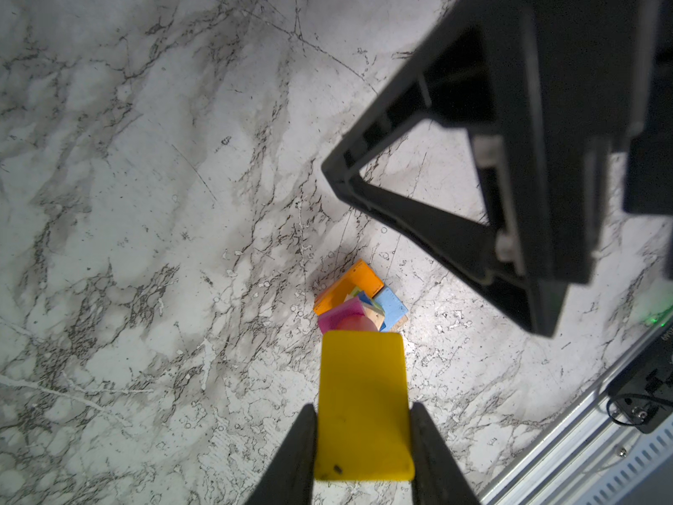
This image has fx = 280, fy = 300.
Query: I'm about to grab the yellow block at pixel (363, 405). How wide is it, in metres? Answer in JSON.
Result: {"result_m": 0.028}
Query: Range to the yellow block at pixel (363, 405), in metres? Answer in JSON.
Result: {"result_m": 0.089}
